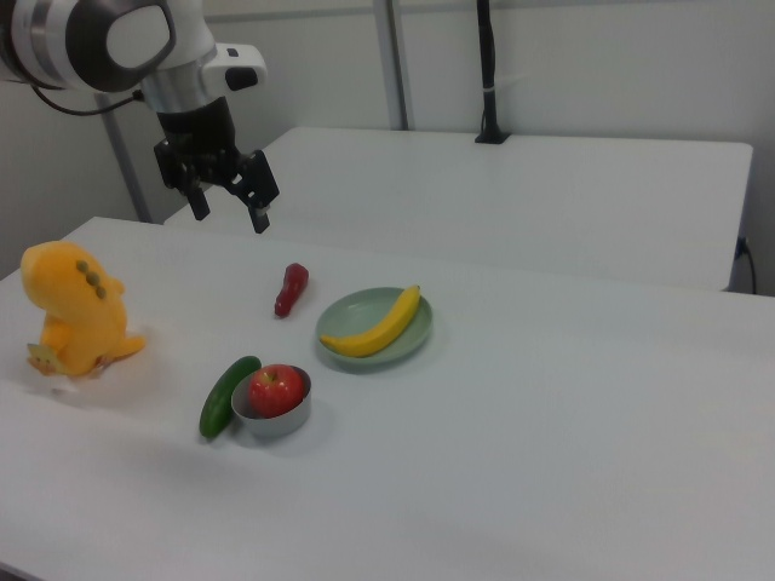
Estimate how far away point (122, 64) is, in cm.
64.9
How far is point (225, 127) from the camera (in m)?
0.801
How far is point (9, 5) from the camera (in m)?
0.654
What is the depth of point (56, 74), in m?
0.654
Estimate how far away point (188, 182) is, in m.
0.862
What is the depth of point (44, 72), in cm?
66.0
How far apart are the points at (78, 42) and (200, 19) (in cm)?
14.7
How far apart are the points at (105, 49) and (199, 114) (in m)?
0.152
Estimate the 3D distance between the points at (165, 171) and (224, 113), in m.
0.129
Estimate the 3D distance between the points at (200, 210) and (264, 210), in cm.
10.0
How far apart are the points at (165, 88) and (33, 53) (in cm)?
12.8
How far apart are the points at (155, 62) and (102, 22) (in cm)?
6.7
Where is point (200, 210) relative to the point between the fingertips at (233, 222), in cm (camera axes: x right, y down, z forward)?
-4.2, -1.6, 0.9
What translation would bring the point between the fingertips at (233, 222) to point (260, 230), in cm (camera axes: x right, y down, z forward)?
3.9, 1.3, -2.8
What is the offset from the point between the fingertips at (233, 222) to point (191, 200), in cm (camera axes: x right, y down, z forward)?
-4.8, -2.6, -0.8
